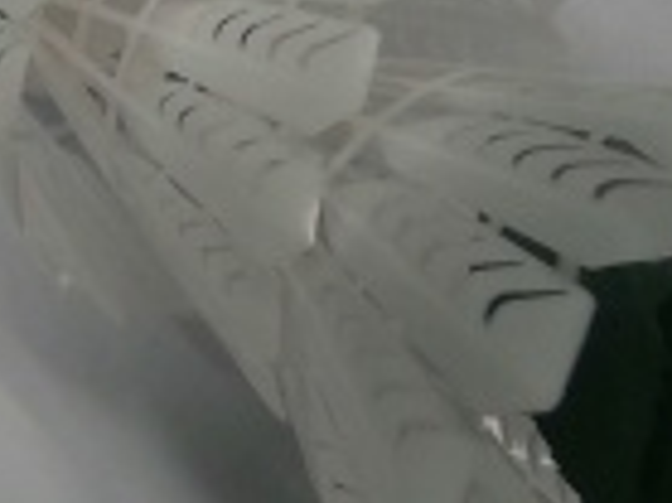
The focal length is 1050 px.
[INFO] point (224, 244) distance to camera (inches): 4
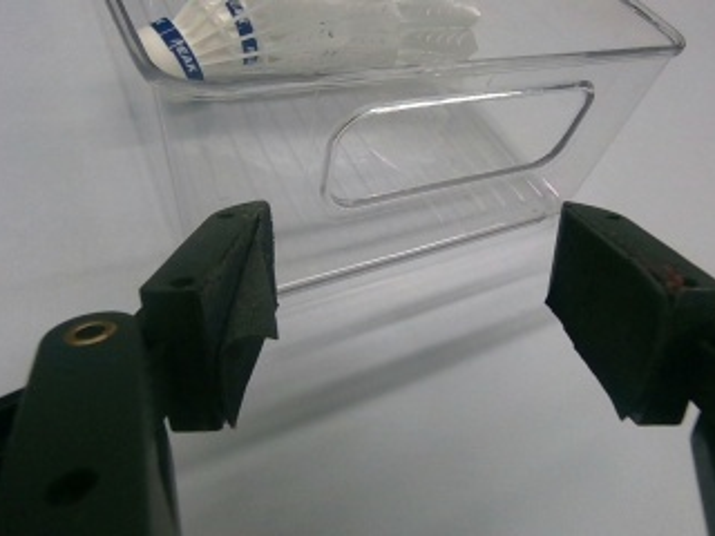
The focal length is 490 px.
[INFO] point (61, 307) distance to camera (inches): 6
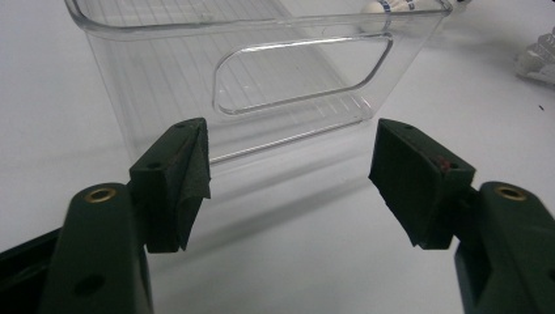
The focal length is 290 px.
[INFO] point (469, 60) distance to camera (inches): 11
